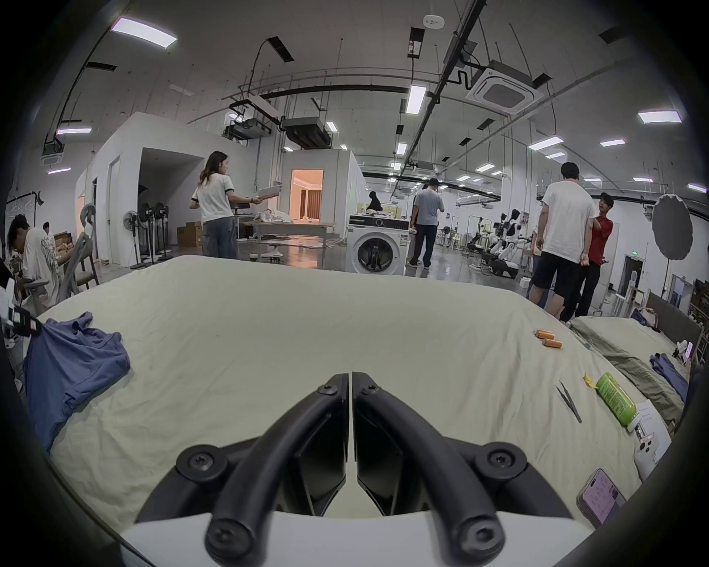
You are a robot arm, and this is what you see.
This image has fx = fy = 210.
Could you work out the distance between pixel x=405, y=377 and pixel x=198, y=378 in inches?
14.3 inches.
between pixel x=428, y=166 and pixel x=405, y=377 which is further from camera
Pixel x=428, y=166.
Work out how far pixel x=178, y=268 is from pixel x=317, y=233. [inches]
55.4 inches.
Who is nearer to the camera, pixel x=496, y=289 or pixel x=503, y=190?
Pixel x=496, y=289.
